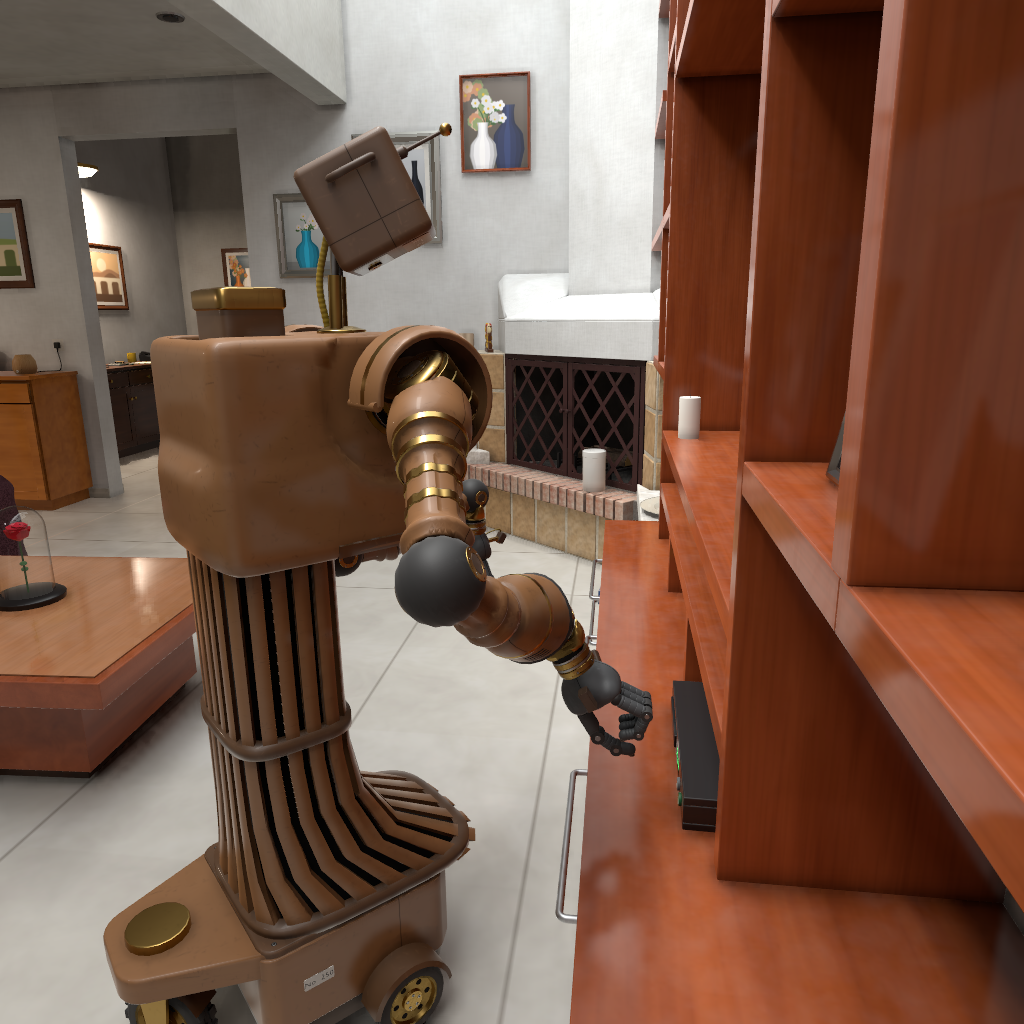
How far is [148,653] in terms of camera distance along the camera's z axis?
2.010 m

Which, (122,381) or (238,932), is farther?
(122,381)

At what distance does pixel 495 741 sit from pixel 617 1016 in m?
1.440

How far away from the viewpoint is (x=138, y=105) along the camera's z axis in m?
4.739

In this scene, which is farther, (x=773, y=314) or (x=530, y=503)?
(x=530, y=503)

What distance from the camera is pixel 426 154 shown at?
4.580 meters

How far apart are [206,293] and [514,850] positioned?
54.42 inches

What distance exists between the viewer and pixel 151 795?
6.680 feet

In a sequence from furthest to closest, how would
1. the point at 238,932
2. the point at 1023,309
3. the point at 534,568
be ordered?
the point at 534,568, the point at 238,932, the point at 1023,309

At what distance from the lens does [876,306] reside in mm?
448

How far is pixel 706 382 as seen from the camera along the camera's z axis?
97.31 inches

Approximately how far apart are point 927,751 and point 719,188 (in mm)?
2285

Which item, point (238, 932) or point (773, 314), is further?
point (238, 932)

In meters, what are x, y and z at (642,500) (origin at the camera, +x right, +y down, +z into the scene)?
(0.555, -0.049, 3.289)

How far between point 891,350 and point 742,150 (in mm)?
2134

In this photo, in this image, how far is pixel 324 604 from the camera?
1.197m

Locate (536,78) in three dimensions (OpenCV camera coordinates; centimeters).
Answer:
(13.9, -246.8, 440.6)

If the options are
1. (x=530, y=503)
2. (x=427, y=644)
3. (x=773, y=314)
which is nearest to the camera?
(x=773, y=314)

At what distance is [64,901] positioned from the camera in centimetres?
166.9

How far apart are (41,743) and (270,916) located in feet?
3.908

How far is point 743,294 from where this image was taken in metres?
2.392

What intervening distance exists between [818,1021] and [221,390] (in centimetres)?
101.6

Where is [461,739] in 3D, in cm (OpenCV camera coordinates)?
(-14.9, 67.2, 228.5)
